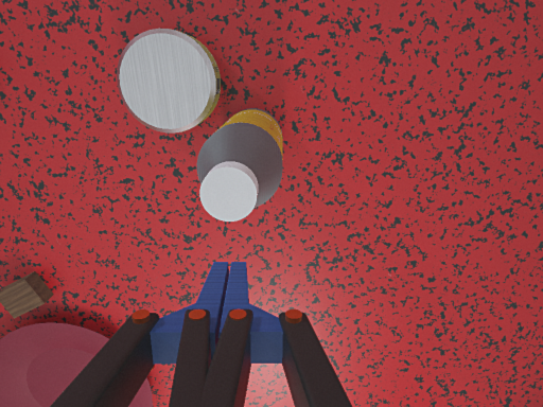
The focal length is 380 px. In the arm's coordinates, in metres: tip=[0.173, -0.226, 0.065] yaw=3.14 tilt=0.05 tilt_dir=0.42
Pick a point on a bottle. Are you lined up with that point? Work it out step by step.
Bottle: pixel (234, 179)
Where the gripper would land: (246, 212)
Offset right in the image ≈ -0.005 m
Offset up in the image ≈ 0.018 m
Image right, in the arm's axes = (cos(yaw), sin(yaw)) = (cos(3.14), sin(3.14)) = (-1.000, 0.002)
Image up, in the arm's axes = (-sin(yaw), cos(yaw)) = (-0.002, -1.000)
Move = offset right · image right + offset up · image up = -0.005 · (-1.000, 0.002) + 0.018 · (-0.002, -1.000) = (0.005, -0.018) m
New position = tip + move = (0.173, -0.226) + (0.005, -0.018) = (0.178, -0.244) m
Distance to move = √(0.005² + (-0.018)²) = 0.019 m
Lined up (within 0.02 m)? 0.019 < 0.02, so yes
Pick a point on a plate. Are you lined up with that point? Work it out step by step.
Plate: pixel (49, 364)
Where the gripper would land: (246, 212)
Offset right in the image ≈ -0.259 m
Offset up in the image ≈ -0.268 m
Image right, in the arm's axes = (cos(yaw), sin(yaw)) = (cos(3.14), sin(3.14)) = (-1.000, 0.002)
Image up, in the arm's axes = (-sin(yaw), cos(yaw)) = (-0.002, -1.000)
Move = offset right · image right + offset up · image up = -0.259 · (-1.000, 0.002) + (-0.268) · (-0.002, -1.000) = (0.260, 0.267) m
New position = tip + move = (0.173, -0.226) + (0.260, 0.267) = (0.433, 0.041) m
Distance to move = √(0.260² + 0.267²) = 0.373 m
Lined up (within 0.02 m)? 0.373 ≥ 0.02, so no
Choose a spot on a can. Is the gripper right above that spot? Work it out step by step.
Can: pixel (168, 80)
Where the gripper would land: (246, 212)
Offset right in the image ≈ -0.078 m
Offset up in the image ≈ 0.063 m
Image right, in the arm's axes = (cos(yaw), sin(yaw)) = (cos(3.14), sin(3.14)) = (-1.000, 0.002)
Image up, in the arm's axes = (-sin(yaw), cos(yaw)) = (-0.002, -1.000)
Move = offset right · image right + offset up · image up = -0.078 · (-1.000, 0.002) + 0.063 · (-0.002, -1.000) = (0.078, -0.063) m
New position = tip + move = (0.173, -0.226) + (0.078, -0.063) = (0.251, -0.289) m
Distance to move = √(0.078² + (-0.063)²) = 0.100 m
Lined up (within 0.02 m)? 0.100 ≥ 0.02, so no
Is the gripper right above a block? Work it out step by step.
Block: pixel (24, 295)
Where the gripper would land: (246, 212)
Offset right in the image ≈ -0.256 m
Offset up in the image ≈ -0.160 m
Image right, in the arm's axes = (cos(yaw), sin(yaw)) = (cos(3.14), sin(3.14)) = (-1.000, 0.002)
Image up, in the arm's axes = (-sin(yaw), cos(yaw)) = (-0.002, -1.000)
Move = offset right · image right + offset up · image up = -0.256 · (-1.000, 0.002) + (-0.160) · (-0.002, -1.000) = (0.256, 0.159) m
New position = tip + move = (0.173, -0.226) + (0.256, 0.159) = (0.429, -0.067) m
Distance to move = √(0.256² + 0.159²) = 0.301 m
Lined up (within 0.02 m)? 0.301 ≥ 0.02, so no
